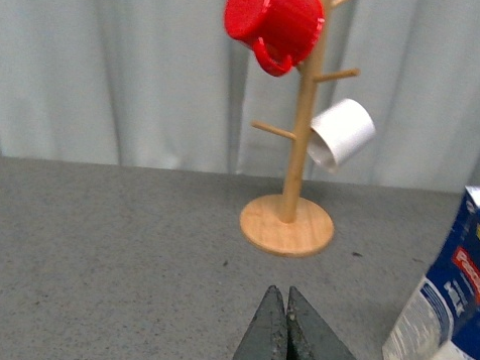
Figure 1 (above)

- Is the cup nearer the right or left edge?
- Right
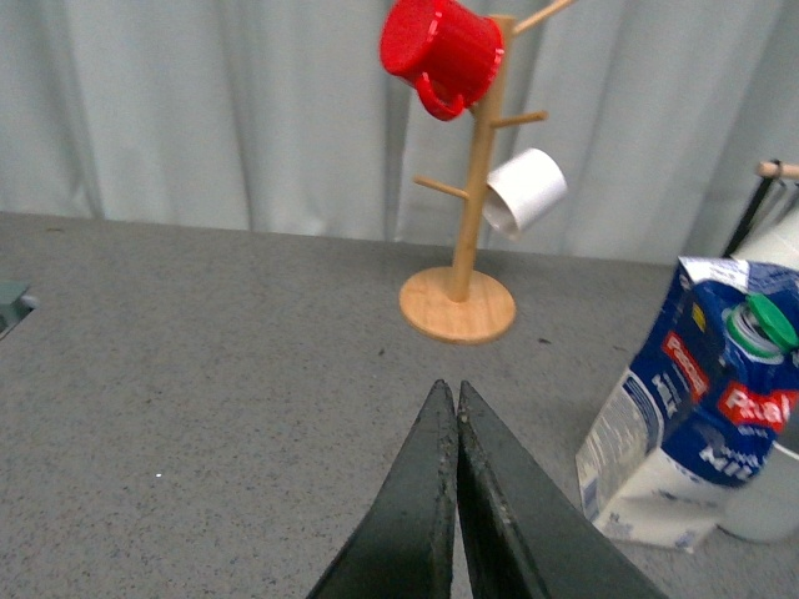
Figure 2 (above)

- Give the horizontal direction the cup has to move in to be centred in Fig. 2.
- Left
